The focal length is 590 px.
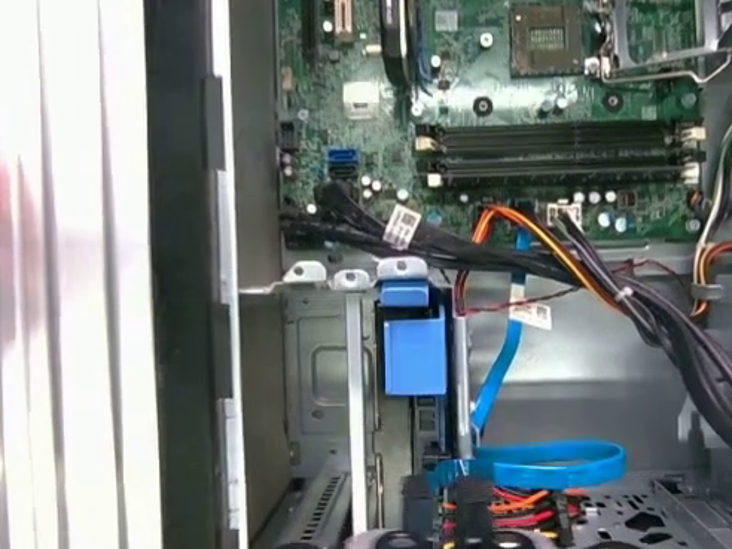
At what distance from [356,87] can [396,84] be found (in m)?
0.034

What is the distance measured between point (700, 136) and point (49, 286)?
1.319 feet

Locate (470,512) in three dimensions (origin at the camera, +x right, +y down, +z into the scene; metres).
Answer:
(0.024, 0.054, 0.132)

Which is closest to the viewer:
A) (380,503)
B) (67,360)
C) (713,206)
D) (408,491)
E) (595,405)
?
(408,491)

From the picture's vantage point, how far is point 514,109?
1.112ft

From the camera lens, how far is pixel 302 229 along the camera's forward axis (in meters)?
0.305

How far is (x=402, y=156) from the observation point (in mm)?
345

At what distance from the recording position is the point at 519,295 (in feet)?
0.967

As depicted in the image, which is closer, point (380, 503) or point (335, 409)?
point (380, 503)

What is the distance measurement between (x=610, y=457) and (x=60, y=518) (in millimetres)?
352

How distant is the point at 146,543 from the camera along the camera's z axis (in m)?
0.383

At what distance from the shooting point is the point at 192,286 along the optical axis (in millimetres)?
197

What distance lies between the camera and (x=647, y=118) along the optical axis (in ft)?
1.083

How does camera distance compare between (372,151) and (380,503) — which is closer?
(380,503)

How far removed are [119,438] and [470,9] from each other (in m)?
0.342

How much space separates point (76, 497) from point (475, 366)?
268 mm

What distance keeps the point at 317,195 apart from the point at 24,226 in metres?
0.207

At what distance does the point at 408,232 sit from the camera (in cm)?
27.6

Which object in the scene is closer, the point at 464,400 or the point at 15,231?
the point at 464,400

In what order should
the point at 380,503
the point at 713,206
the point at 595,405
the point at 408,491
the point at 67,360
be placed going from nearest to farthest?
the point at 408,491 → the point at 380,503 → the point at 713,206 → the point at 595,405 → the point at 67,360

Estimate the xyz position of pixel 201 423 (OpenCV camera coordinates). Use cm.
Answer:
(-5.3, 4.9, 19.7)

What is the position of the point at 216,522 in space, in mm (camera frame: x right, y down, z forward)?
(-49, 82, 198)

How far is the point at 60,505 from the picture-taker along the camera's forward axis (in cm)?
39.1
